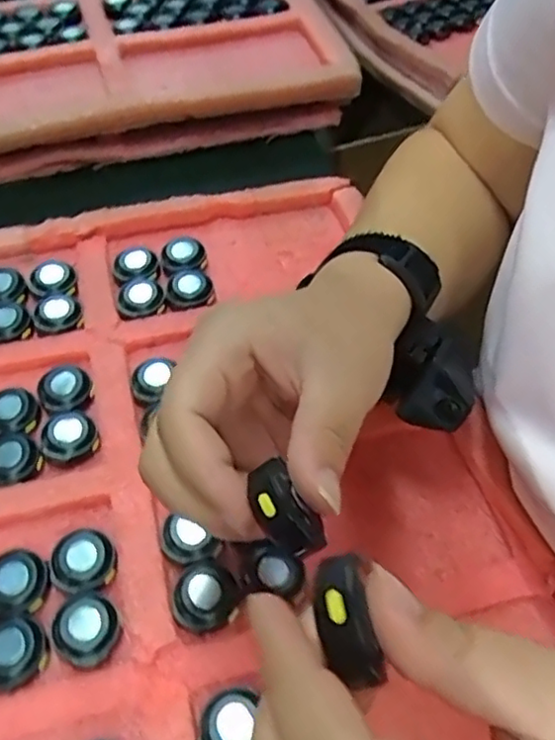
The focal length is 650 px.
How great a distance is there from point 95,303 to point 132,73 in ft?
0.78

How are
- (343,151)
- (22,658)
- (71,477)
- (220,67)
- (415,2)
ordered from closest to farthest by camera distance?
(22,658), (71,477), (220,67), (343,151), (415,2)

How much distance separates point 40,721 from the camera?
256 millimetres

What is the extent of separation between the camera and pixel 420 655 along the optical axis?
14.7 cm

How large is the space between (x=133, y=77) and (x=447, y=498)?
0.41 m

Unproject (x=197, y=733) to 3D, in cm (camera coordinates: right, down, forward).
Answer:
(-3.2, 14.4, 25.0)

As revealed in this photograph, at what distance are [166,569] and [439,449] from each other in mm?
155

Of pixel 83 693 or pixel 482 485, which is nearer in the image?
pixel 83 693

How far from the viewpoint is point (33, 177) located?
50.5 cm

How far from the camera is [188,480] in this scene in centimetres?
20.5

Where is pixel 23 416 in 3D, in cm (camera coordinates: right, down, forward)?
(-13.7, 2.5, 34.0)

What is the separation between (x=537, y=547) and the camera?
30.3 cm

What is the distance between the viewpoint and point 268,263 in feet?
1.42

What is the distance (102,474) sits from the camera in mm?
319

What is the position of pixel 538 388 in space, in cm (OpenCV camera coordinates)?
(10.8, 0.8, 27.2)

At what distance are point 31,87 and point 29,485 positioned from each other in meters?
0.36

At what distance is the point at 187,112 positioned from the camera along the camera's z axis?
0.51m

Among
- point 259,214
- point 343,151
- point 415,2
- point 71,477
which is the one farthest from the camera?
point 415,2

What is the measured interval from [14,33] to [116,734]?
1.860 ft

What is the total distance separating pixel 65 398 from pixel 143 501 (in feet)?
0.26

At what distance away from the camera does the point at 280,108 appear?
537mm

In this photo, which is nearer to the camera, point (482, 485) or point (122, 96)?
point (482, 485)
